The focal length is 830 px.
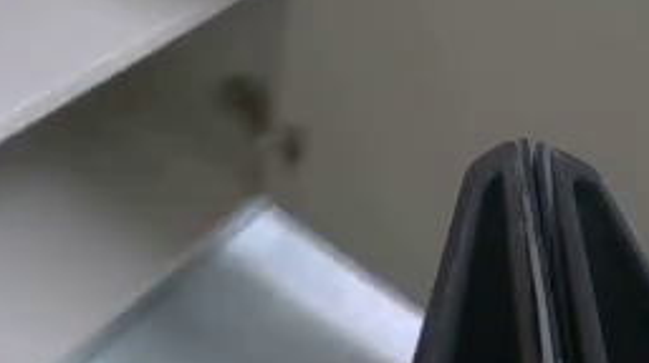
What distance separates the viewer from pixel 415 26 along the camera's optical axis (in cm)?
61.4

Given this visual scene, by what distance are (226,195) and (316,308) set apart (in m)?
0.182

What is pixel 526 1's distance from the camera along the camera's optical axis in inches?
21.30

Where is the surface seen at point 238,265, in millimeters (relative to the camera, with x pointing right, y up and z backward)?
(-91, -95, -947)

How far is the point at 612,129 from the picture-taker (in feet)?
1.828

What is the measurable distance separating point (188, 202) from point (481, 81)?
34.7 centimetres

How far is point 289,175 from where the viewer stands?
0.833m

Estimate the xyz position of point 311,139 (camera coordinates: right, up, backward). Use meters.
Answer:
(-0.008, 0.037, -0.772)

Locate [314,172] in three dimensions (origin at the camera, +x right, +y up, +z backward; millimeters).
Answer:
(-6, 8, -799)

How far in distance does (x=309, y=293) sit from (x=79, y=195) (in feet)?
0.895

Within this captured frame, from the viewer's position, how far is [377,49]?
649 millimetres

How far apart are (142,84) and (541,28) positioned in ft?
1.607

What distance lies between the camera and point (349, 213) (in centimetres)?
80.5

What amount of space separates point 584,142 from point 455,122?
11.0 centimetres

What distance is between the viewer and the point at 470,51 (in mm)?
594

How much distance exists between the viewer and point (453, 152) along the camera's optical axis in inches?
26.41

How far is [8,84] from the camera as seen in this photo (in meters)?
0.518
